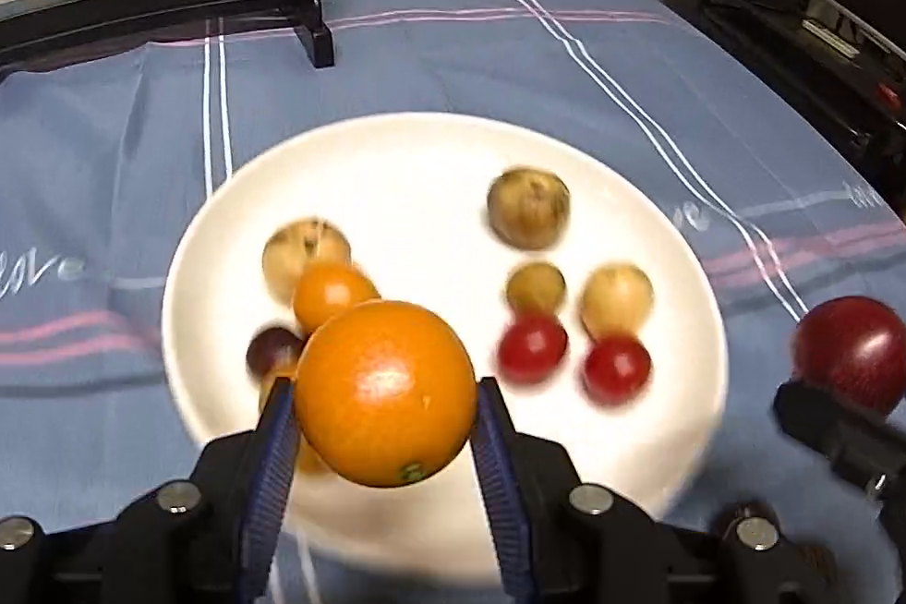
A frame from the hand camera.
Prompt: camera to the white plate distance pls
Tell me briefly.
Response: About 0.320 m from the camera.

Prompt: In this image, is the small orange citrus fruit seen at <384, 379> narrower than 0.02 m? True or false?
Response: false

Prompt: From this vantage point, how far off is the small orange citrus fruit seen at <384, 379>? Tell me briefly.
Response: Estimated at 0.101 m.

